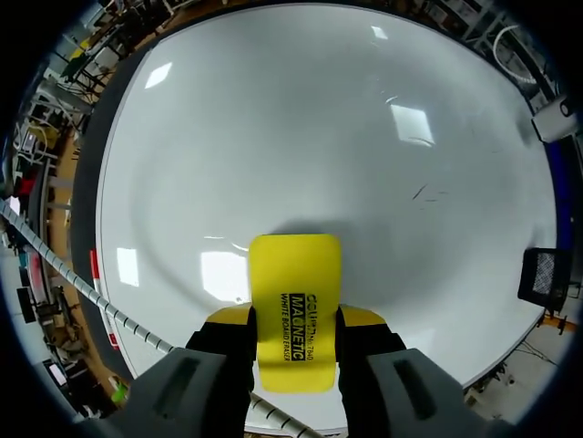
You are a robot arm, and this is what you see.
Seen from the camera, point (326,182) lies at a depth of 0.13m.
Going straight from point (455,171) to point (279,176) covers 0.16m.
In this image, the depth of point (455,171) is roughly 0.13m.
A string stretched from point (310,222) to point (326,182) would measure 0.03m.
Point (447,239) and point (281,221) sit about 0.14m from each other.
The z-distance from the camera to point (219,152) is 0.13m.
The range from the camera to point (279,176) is 0.13m.
